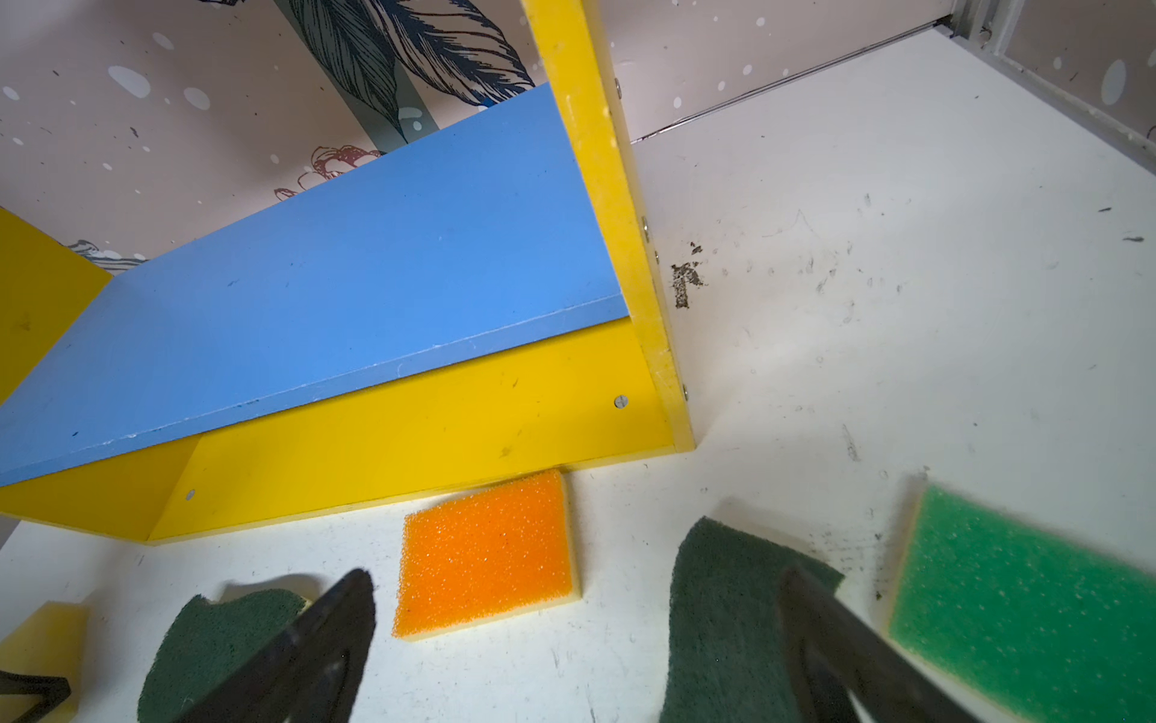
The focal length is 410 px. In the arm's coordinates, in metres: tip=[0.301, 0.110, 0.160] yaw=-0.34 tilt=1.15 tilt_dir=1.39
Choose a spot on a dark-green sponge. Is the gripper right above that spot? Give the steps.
Dark-green sponge: pixel (720, 613)
Going straight down, the gripper lands at: (666, 645)
Offset right in the picture: about 0.027 m
Offset up in the picture: about 0.011 m
Picture right, in the arm's axes = (cos(yaw), sin(yaw)) = (cos(-0.34), sin(-0.34)) = (0.943, -0.333)
Picture up, in the arm's axes = (-sin(yaw), cos(yaw)) = (0.333, 0.943)
Move = offset right * picture right + offset up * picture up = 0.027 * (0.943, -0.333) + 0.011 * (0.333, 0.943) = (0.029, 0.001) m
Target = tip + move = (0.301, 0.110) + (0.029, 0.001) = (0.330, 0.111) m
Distance to move = sqrt(0.029^2 + 0.001^2) = 0.029 m
Lined up (within 0.02 m)? 0.029 >= 0.02, so no
